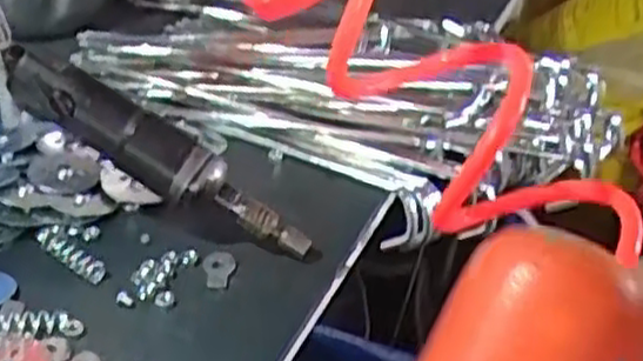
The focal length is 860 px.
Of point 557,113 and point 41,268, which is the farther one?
point 557,113

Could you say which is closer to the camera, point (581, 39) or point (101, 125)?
point (101, 125)

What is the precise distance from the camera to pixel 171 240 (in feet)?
1.721

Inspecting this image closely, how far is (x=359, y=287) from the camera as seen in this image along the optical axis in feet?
3.181

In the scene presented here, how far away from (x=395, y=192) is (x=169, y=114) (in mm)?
186

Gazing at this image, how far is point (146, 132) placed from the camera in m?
0.506

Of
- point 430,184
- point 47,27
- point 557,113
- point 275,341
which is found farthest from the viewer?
point 47,27

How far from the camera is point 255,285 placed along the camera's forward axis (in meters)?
0.498

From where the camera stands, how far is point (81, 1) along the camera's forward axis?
80.6 centimetres

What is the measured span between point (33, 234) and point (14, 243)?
12 mm

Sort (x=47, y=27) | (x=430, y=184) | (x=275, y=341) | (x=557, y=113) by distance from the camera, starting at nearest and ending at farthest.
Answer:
(x=275, y=341) → (x=430, y=184) → (x=557, y=113) → (x=47, y=27)

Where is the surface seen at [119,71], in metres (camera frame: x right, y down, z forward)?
(-0.161, -0.087, 0.675)

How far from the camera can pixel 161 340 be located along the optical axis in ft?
1.496

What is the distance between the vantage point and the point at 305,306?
492mm

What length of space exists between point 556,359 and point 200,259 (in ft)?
1.185

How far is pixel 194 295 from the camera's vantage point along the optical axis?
1.600ft

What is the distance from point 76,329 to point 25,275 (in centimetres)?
6.5

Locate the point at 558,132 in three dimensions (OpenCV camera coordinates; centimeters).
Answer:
(17.9, -3.6, 65.2)

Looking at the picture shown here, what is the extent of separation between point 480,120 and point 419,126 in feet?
0.150

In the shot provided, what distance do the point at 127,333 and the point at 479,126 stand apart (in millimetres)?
314

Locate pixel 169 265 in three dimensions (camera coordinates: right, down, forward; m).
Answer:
(-0.089, 0.050, 0.500)

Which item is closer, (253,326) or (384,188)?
(253,326)

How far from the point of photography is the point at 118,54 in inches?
27.07
